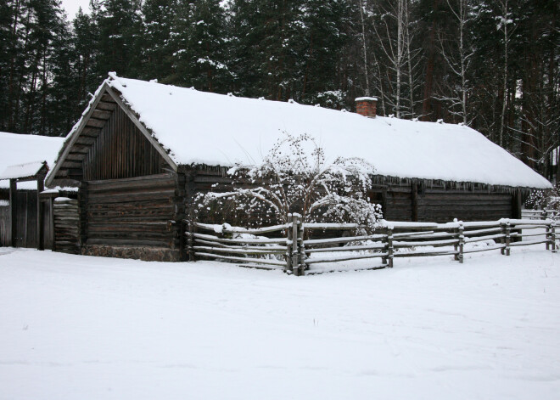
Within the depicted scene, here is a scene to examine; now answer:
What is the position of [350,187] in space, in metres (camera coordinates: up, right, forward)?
(0.35, 1.92, 13.15)

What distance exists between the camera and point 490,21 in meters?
32.2

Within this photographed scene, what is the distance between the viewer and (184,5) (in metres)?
35.5

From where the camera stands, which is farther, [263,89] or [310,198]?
[263,89]

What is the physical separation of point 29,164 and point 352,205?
14177 millimetres

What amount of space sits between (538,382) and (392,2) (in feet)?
109

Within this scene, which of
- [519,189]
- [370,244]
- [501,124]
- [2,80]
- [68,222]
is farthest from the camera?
[2,80]

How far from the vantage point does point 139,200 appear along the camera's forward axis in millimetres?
15609

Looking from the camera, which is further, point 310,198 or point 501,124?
point 501,124

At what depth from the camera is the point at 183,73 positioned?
105 feet

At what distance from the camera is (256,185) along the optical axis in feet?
49.7

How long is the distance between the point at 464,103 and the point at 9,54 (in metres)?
33.3

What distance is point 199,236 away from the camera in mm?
13133

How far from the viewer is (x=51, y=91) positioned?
3859cm

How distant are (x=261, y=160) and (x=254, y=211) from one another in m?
1.60

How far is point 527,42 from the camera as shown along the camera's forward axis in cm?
3128

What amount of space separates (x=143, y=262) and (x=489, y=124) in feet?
92.4

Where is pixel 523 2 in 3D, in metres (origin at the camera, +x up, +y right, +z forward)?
(12.71, 15.75, 30.88)

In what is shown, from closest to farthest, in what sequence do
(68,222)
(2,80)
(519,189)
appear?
1. (68,222)
2. (519,189)
3. (2,80)

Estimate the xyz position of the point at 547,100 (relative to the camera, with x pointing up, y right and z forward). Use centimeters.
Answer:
(650, 1752, 3130)

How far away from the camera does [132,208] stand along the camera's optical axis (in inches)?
623

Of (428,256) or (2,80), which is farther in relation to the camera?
(2,80)

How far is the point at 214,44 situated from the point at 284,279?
85.0 feet
